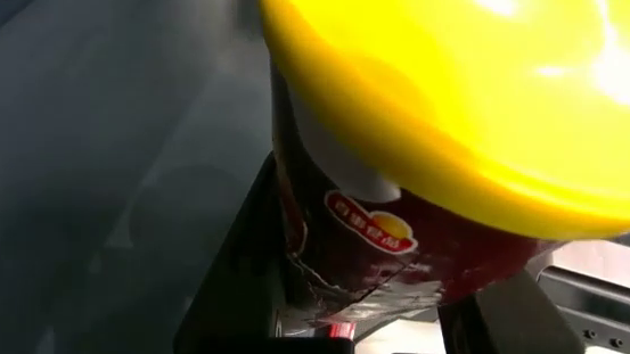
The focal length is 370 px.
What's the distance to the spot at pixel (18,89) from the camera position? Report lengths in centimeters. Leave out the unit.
24
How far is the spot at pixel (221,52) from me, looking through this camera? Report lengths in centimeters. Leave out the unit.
28
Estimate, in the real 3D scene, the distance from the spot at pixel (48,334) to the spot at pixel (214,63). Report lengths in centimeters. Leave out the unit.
19
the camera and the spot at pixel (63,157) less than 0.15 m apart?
no
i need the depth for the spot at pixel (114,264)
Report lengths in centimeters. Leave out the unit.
20
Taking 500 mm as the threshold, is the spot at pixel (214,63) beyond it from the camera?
no
